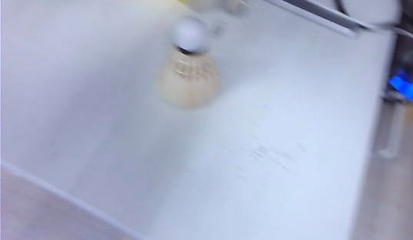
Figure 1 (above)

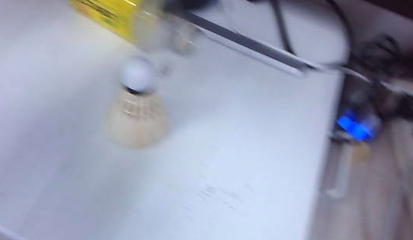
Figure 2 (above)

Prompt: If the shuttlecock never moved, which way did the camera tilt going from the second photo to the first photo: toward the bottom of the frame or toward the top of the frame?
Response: toward the bottom of the frame

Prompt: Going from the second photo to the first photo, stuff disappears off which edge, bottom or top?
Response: top

